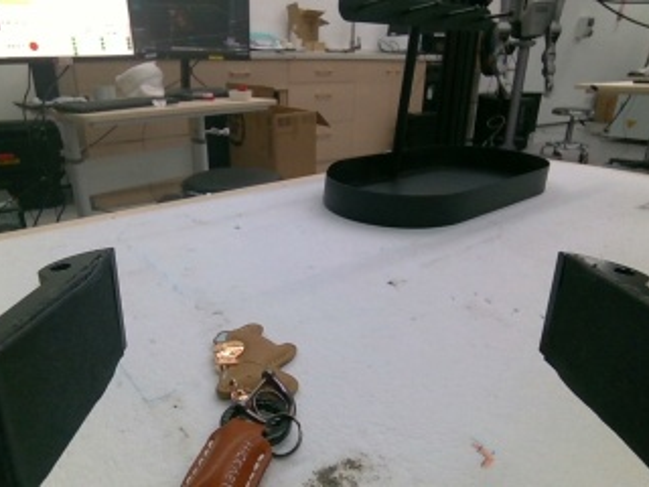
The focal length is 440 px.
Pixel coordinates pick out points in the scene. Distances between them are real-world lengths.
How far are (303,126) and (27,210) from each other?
5.159ft

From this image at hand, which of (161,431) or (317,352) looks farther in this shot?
(317,352)

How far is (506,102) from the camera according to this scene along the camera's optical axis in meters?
3.65

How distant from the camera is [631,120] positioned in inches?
141.25

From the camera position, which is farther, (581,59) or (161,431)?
(581,59)

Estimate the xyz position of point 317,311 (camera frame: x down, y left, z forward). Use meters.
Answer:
(0.040, 0.005, 0.258)

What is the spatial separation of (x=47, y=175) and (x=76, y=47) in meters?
1.03

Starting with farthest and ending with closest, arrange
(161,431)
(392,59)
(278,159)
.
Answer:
(392,59)
(278,159)
(161,431)

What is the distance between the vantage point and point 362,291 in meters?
0.28

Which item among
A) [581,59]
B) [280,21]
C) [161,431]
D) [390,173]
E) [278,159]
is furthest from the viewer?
[581,59]

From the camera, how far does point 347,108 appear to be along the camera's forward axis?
3028 millimetres

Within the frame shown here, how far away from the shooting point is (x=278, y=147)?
2.33 m

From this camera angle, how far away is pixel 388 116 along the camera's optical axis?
3.29 m

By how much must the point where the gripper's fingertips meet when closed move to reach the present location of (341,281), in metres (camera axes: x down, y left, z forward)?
(0.017, -0.011, 0.181)

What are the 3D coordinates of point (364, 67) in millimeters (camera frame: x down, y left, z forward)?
(-1191, -263, 3014)

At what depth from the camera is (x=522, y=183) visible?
0.47 metres

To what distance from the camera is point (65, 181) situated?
2311 mm

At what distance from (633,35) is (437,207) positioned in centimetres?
432.0

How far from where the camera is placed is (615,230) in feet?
1.33

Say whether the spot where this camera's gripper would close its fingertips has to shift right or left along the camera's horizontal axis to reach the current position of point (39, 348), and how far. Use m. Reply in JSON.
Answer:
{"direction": "left", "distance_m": 0.041}

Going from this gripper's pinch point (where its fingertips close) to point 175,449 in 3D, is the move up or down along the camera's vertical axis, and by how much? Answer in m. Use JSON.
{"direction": "down", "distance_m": 0.070}

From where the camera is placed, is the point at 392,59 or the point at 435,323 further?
the point at 392,59

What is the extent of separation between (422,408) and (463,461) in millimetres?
28

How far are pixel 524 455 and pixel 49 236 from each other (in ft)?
1.20

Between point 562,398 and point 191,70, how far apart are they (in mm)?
2305

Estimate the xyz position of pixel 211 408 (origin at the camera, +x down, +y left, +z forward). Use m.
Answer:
(0.069, 0.047, 0.180)

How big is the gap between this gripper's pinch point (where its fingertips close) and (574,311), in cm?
5.5
